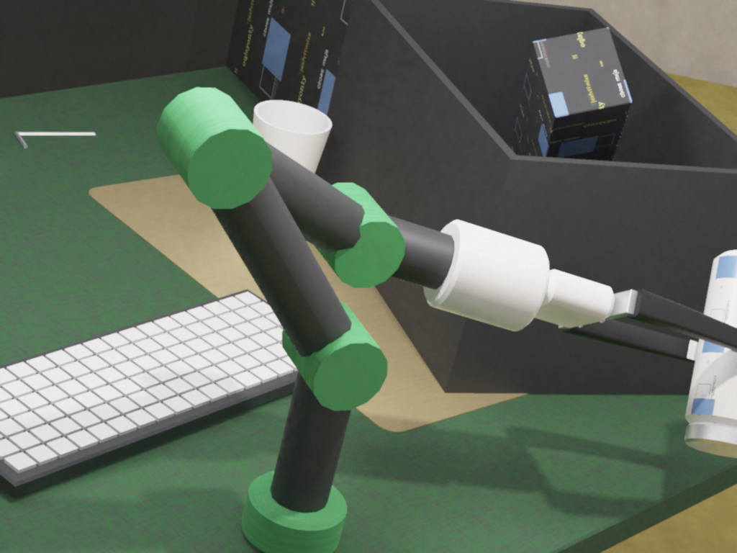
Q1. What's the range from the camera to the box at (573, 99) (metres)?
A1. 1.50 meters.

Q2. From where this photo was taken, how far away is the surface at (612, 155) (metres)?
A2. 1.60 meters.

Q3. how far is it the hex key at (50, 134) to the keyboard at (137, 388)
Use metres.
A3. 0.49 meters.

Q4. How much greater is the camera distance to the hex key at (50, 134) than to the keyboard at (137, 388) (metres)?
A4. 0.41 meters.

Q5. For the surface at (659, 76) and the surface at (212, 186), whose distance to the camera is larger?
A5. The surface at (659, 76).

